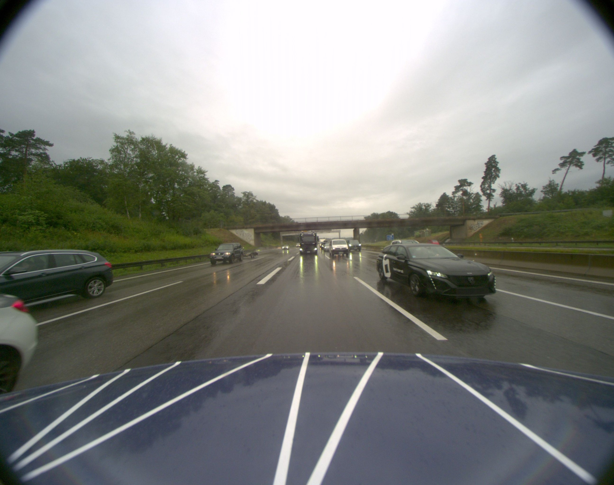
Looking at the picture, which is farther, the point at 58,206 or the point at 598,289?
the point at 58,206

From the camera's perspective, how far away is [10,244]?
11.2 m

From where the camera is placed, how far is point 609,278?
289 inches

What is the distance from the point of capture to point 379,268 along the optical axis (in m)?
8.76

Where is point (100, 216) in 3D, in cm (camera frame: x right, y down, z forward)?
(-1854, -254, 1926)

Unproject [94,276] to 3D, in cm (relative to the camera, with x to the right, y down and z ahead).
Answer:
(-683, 102, 690)

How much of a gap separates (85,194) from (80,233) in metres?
58.9

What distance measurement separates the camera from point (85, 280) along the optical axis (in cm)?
663

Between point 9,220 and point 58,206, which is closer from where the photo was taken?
point 9,220

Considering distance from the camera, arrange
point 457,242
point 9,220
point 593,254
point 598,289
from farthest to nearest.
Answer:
1. point 457,242
2. point 9,220
3. point 593,254
4. point 598,289

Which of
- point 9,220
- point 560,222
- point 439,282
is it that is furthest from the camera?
point 560,222

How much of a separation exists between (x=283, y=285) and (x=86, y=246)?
1431cm

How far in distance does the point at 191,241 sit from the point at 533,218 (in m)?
53.4

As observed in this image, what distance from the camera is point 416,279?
5910 mm

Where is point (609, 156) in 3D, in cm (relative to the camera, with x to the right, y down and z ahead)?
(8181, -2388, 5846)

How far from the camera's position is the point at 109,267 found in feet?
25.0

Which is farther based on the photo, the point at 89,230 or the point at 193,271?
the point at 89,230

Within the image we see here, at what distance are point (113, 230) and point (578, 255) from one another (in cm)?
2949

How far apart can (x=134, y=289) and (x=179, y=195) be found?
82.4ft

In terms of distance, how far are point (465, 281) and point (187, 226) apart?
3248cm

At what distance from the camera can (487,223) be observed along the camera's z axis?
47.8m

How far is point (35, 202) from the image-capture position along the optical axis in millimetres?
14295

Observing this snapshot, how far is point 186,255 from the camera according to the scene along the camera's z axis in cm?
2257
